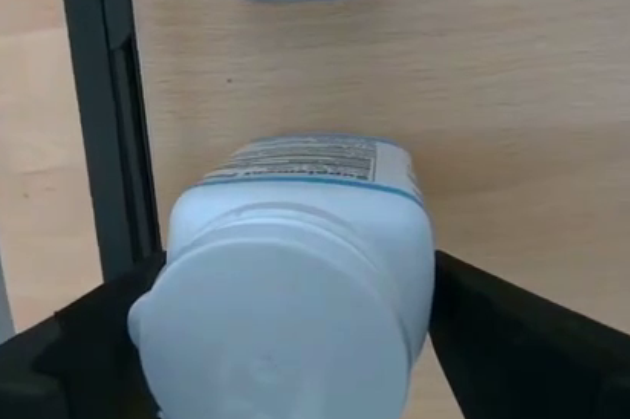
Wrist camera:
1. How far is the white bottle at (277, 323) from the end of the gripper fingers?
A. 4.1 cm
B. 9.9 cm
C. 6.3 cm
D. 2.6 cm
A.
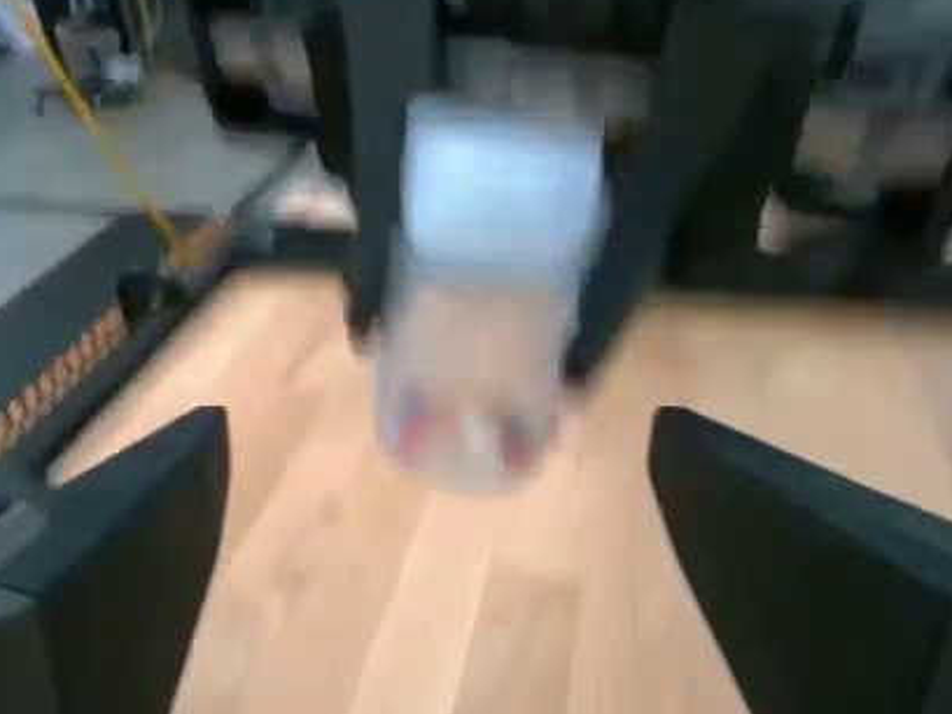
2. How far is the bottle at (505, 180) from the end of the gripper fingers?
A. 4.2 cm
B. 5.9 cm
A.
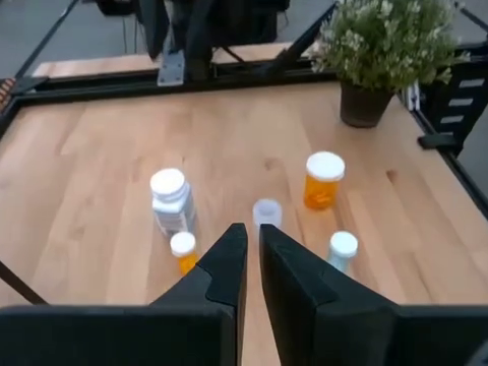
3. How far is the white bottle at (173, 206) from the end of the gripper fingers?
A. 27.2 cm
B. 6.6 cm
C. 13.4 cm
A.
